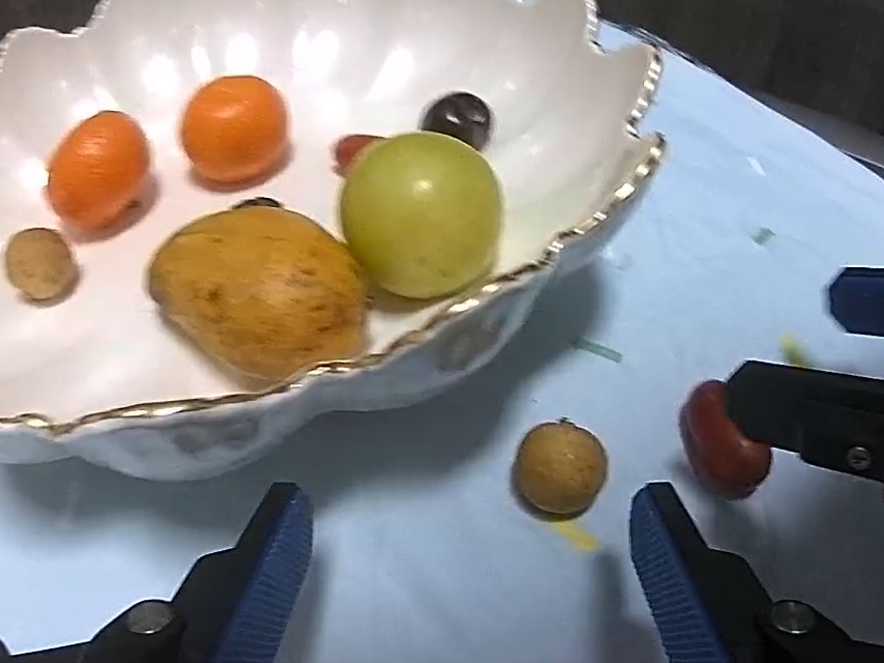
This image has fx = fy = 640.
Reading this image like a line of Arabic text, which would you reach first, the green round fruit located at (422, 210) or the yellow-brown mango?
the green round fruit
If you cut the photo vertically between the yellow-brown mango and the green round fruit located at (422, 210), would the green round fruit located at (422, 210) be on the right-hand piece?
yes
